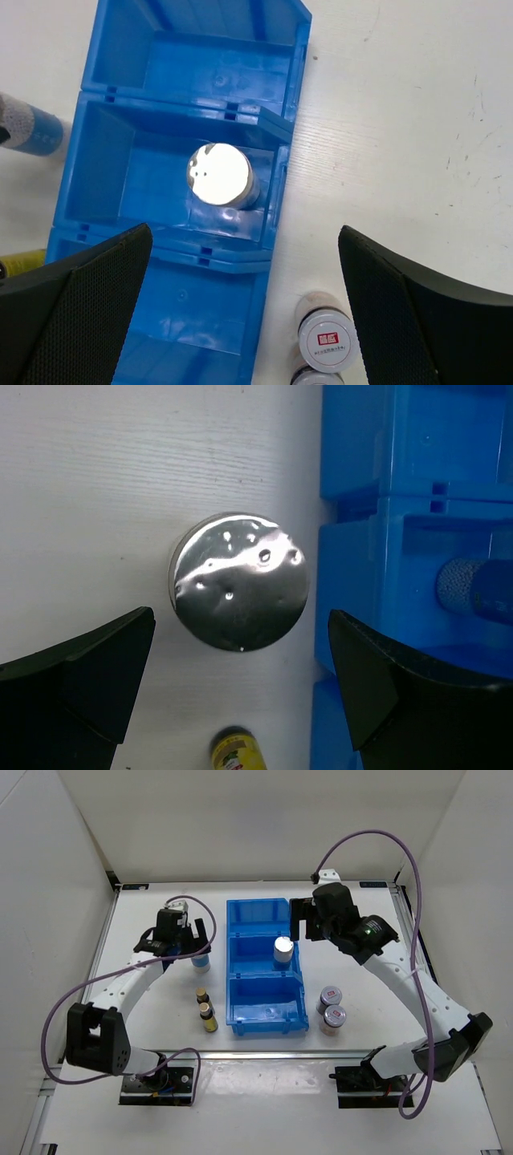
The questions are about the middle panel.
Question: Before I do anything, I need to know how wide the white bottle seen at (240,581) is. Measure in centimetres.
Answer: About 5.8 centimetres.

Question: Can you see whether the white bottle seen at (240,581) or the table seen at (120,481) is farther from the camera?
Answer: The table, it's more distant.

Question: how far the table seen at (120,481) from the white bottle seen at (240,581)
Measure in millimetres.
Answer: My estimate is 172 millimetres.

